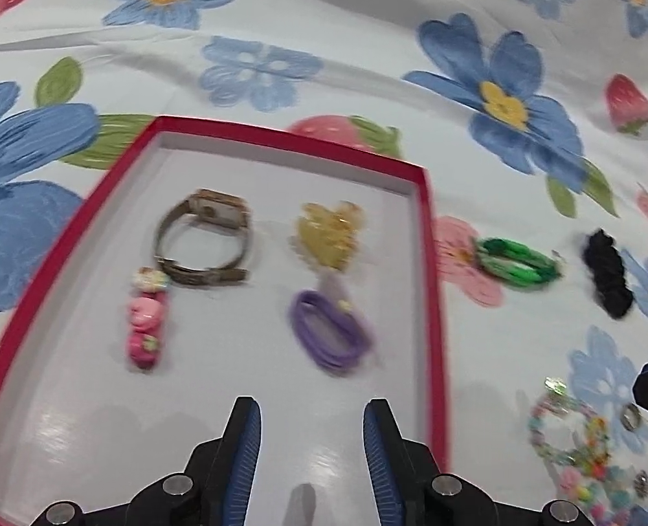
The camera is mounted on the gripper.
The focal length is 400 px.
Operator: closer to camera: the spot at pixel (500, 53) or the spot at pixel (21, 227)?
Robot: the spot at pixel (21, 227)
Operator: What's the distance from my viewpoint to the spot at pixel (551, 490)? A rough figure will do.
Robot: roughly 0.17 m
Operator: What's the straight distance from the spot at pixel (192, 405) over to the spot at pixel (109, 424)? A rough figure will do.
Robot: roughly 0.04 m
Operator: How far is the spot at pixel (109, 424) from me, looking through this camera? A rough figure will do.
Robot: roughly 0.15 m
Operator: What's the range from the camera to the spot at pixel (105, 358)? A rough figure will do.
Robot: roughly 0.17 m
